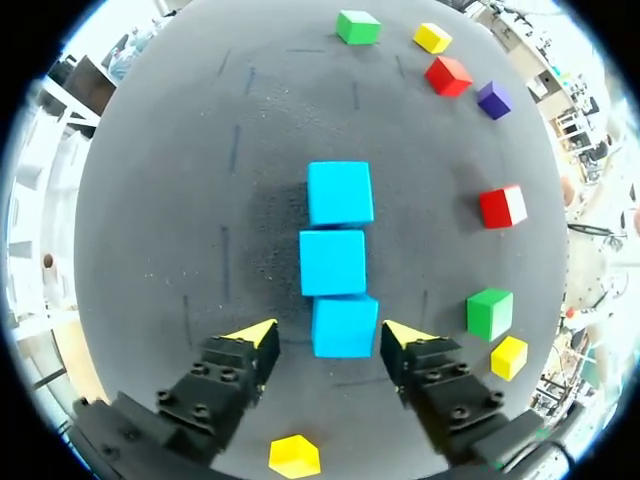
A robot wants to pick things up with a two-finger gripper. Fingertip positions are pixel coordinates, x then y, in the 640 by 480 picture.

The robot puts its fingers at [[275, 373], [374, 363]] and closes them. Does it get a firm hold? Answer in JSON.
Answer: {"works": false, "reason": "misses"}

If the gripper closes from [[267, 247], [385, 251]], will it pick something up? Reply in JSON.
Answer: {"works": true}

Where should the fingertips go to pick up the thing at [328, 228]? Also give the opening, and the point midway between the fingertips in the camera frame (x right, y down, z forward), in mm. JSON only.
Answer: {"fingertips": [[280, 258], [373, 258]], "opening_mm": 52, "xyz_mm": [-1, 8, 116]}

